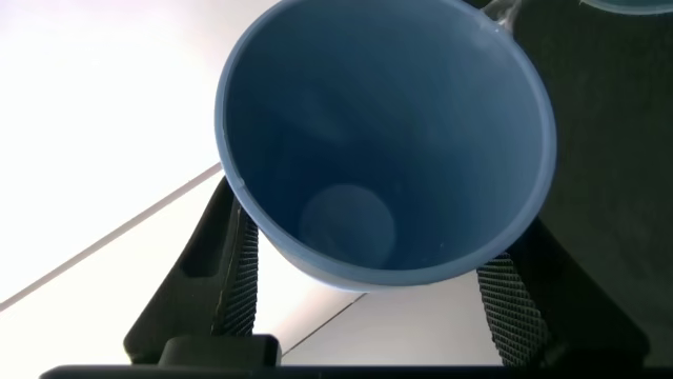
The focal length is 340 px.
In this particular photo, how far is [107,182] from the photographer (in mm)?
496

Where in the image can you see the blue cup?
(384, 137)

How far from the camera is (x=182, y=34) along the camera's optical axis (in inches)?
18.10

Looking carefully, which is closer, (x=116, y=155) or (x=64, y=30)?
(x=64, y=30)

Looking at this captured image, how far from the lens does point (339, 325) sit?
0.601 m

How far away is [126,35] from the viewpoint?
44.1 cm

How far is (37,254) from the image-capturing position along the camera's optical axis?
19.76 inches

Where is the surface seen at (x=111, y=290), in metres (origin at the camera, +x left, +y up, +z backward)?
(0.330, -0.154, -0.510)

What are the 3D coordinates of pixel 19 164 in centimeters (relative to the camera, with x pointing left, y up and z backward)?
(42.6, 3.2, -46.1)

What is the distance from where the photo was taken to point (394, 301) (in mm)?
592

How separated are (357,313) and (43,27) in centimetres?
61.1

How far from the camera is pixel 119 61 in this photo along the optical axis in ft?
1.474

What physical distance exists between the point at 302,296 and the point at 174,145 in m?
0.313

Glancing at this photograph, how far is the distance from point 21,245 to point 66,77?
26.0 centimetres

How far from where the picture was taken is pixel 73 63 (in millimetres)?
437

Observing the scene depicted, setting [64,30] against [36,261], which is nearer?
[64,30]

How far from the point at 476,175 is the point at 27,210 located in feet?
1.992

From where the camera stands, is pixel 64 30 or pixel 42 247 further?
pixel 42 247
